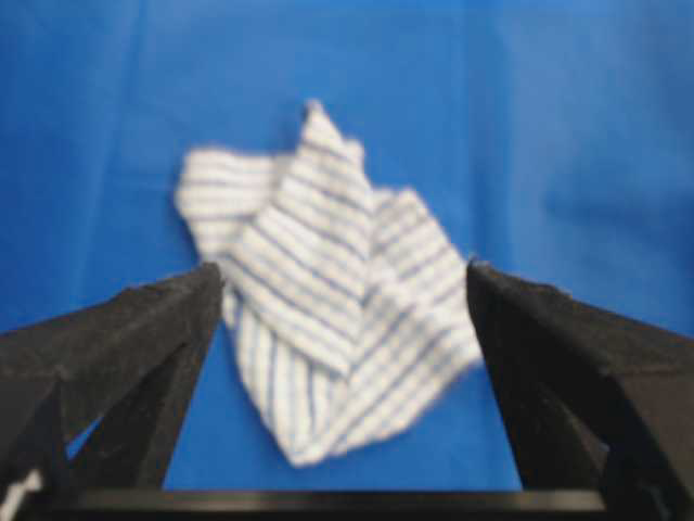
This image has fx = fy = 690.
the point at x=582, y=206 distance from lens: 53.1 centimeters
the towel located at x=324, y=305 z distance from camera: 47.9 centimeters
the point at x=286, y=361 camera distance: 47.1 centimeters
